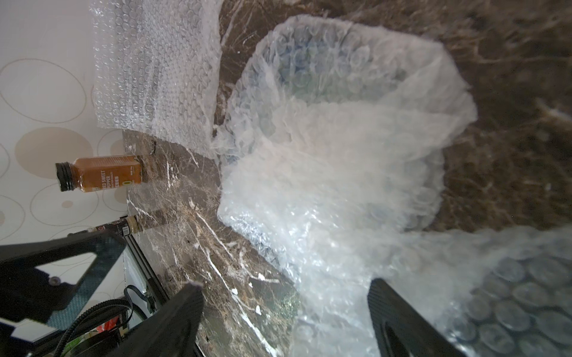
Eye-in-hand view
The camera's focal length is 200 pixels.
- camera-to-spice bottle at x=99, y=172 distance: 0.329 meters
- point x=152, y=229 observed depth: 0.390 meters
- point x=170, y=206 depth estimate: 0.319 meters
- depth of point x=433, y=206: 0.085 meters
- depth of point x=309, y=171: 0.104 meters
